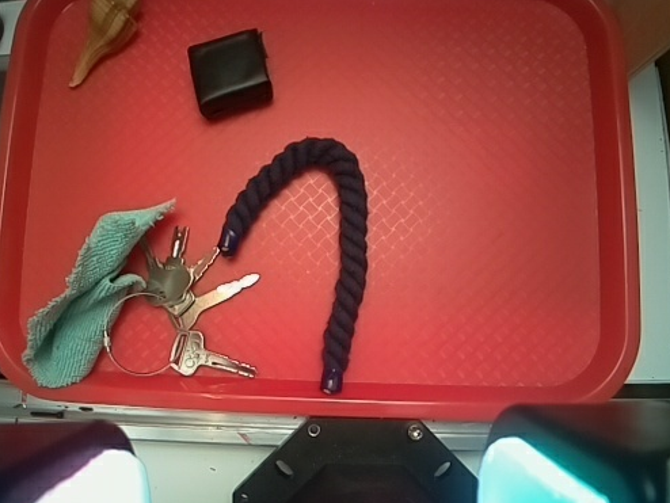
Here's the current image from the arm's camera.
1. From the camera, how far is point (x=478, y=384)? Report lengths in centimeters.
29.2 centimeters from the camera.
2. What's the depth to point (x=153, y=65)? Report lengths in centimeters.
About 31.5 centimeters from the camera.
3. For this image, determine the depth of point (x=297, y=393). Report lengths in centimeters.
Approximately 27.3 centimeters.
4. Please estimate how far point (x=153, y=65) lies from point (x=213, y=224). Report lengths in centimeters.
12.5 centimeters or so.
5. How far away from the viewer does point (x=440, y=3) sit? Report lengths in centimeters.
About 33.5 centimeters.
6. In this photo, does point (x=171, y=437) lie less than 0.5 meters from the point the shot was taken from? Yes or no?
yes
